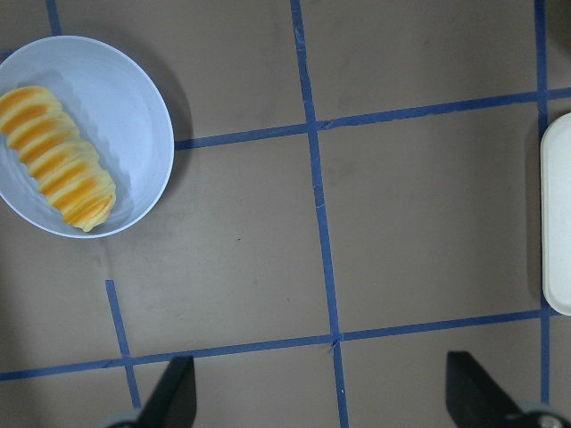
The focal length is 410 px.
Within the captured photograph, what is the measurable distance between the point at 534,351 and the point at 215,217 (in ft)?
1.307

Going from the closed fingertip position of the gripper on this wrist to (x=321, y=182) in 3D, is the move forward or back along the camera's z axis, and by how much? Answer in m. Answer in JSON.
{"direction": "forward", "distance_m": 0.284}

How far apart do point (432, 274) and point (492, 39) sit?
250 mm

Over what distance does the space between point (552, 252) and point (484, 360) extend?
0.477ft

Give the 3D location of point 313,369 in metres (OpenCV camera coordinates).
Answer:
(0.031, 0.183, 0.487)

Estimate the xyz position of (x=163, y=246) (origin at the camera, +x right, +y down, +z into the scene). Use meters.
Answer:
(-0.137, 0.036, 0.461)

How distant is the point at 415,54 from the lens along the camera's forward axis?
0.417 m

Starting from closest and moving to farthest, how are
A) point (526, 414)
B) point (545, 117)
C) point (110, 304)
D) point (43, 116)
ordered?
point (526, 414)
point (43, 116)
point (545, 117)
point (110, 304)

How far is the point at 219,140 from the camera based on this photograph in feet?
1.436

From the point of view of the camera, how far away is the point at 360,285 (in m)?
0.466

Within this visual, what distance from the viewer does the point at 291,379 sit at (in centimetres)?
49.0

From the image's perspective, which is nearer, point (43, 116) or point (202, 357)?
point (43, 116)

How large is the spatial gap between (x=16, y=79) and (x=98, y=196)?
5.73 inches

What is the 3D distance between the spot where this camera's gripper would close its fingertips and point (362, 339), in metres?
0.338

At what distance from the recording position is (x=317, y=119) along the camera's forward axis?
43.1 centimetres

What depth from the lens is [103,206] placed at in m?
0.414

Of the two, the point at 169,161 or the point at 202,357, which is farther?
the point at 202,357

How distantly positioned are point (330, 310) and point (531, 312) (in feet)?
0.747

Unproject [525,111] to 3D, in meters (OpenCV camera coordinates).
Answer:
(0.246, -0.106, 0.426)

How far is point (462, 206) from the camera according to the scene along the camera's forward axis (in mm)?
447

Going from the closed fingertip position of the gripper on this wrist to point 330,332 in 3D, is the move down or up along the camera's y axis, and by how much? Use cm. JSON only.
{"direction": "down", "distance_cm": 7.8}

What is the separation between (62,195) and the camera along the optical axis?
0.404m

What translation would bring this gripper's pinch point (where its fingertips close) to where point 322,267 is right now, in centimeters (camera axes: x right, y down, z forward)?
(2.7, 0.2, 30.2)

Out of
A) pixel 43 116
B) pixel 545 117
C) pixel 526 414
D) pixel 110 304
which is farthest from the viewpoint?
pixel 110 304

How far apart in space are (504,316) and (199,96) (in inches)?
16.37

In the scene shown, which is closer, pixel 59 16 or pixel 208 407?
pixel 59 16

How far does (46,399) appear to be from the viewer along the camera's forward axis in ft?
1.640
